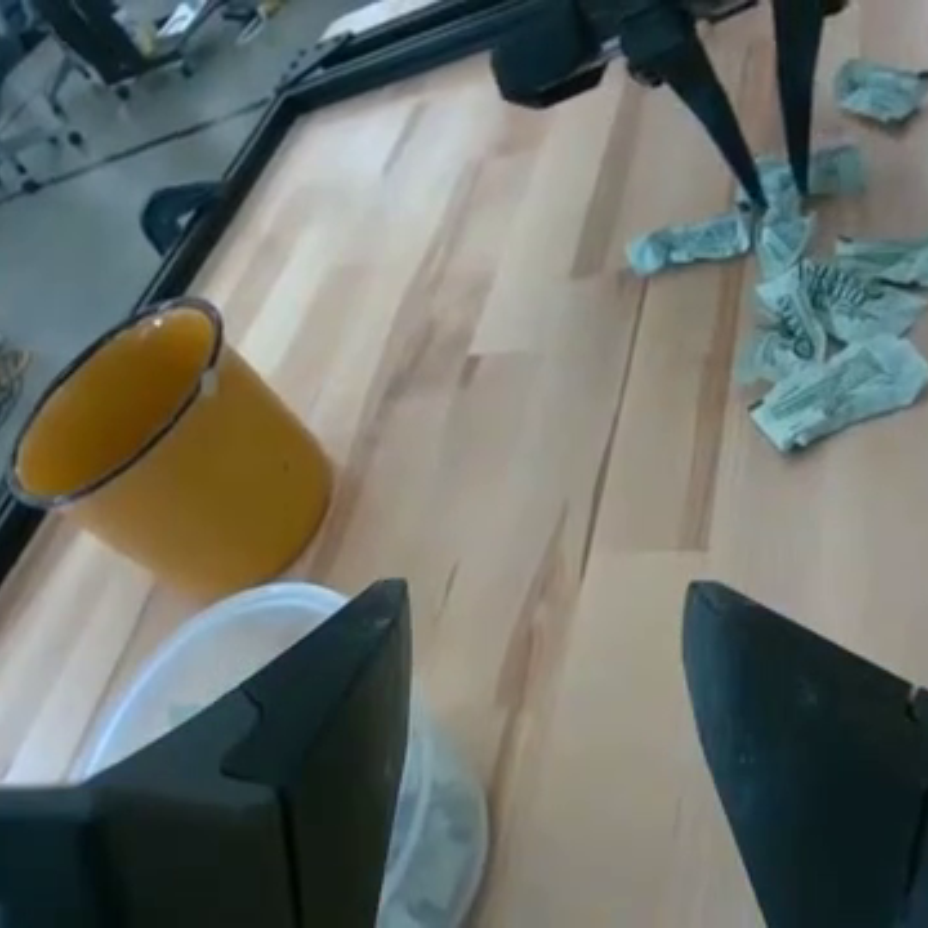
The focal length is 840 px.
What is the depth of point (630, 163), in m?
0.445
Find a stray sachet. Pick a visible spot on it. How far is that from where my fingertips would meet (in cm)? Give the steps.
Where the fingertips would meet: pixel (551, 617), depth: about 11.0 cm
Stray sachet: pixel (870, 382), depth: about 29.0 cm
Forward = object depth - fingertip depth = 29.0 - 11.0 = 18.0 cm
Right of the fingertips: about 12.8 cm
Down from the fingertips: about -5.0 cm
Total distance = sqrt(forward^2 + right^2 + down^2) = sqrt(18.0^2 + 12.8^2 + (-5.0)^2) = 22.6 cm
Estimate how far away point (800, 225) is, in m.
0.349
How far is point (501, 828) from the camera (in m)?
0.261
